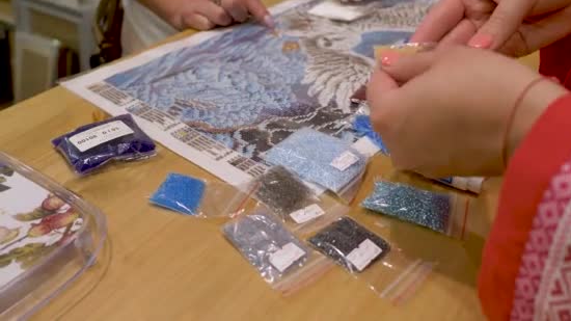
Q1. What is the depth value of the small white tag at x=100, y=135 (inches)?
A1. Approx. 24.6 inches

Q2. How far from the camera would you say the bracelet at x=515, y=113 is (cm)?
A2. Approx. 48.1 centimeters

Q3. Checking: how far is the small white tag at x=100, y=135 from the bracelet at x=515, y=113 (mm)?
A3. Approx. 297 millimeters

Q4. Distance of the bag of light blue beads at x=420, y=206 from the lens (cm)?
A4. Approx. 58.9 centimeters

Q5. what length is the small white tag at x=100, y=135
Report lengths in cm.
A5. Approx. 4.2 centimeters

